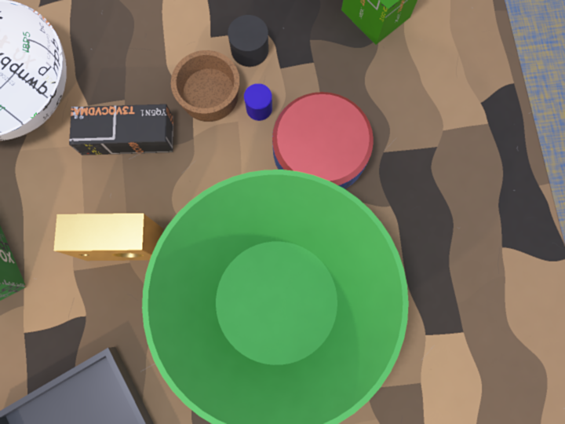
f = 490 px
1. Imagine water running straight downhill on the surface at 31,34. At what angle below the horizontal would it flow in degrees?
60°
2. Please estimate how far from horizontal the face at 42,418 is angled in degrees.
0°
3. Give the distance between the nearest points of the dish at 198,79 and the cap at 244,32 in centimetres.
1.1 cm
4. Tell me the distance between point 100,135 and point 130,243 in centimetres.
11.1 cm
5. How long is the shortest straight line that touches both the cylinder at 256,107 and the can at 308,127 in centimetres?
1.4 cm
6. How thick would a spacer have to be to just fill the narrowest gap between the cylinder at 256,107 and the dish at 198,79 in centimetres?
0.6 cm
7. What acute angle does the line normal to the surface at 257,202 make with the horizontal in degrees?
24°
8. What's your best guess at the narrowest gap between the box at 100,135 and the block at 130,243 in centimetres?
6.8 cm
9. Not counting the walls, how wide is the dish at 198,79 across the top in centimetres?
5.1 cm
